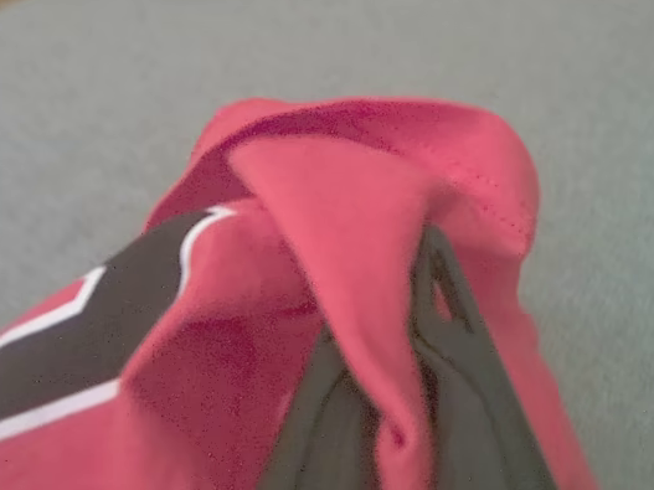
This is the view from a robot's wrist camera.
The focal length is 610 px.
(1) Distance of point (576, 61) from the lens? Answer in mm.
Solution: 336 millimeters.
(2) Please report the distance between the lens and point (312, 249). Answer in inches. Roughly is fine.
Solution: 4 inches.
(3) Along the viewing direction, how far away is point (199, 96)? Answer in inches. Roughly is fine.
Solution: 11 inches.
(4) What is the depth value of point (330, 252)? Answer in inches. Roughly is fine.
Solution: 4 inches.
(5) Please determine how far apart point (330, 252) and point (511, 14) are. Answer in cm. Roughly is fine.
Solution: 34 centimeters.
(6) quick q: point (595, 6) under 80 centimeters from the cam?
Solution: Yes.
